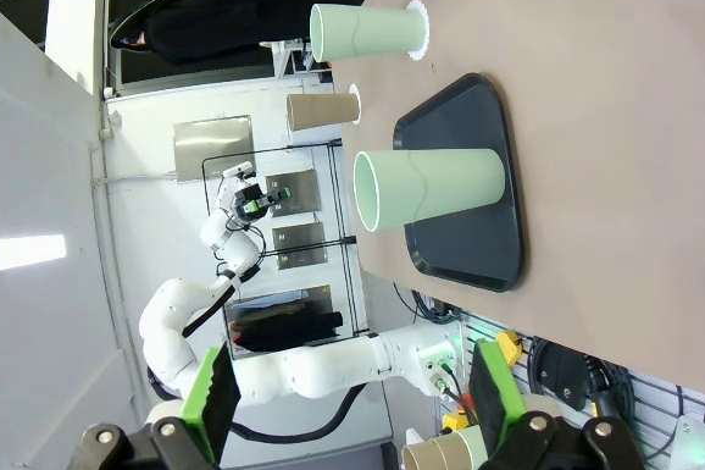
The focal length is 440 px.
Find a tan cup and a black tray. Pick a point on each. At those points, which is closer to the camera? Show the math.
Tan cup: at (310, 111), depth ≈ 95.3 cm
Black tray: at (472, 248), depth ≈ 58.0 cm
Compare the depths: 58.0 < 95.3
Closer: black tray
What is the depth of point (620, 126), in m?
0.306
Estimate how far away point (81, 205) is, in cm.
331.9
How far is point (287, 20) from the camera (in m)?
2.207
